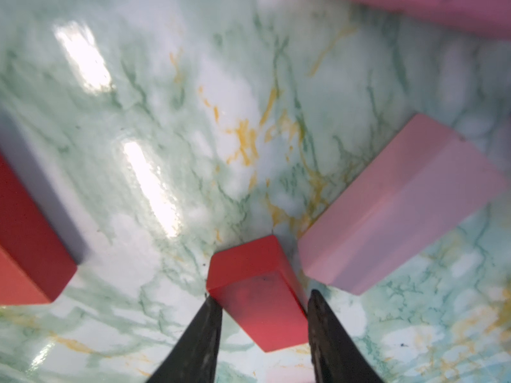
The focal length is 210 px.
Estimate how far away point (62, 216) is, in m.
0.077
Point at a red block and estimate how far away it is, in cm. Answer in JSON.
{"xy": [254, 286], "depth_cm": 8.0}
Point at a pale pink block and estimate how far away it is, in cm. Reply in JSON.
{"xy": [431, 178], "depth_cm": 5.7}
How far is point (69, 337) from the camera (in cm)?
12.2
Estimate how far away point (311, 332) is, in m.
0.087
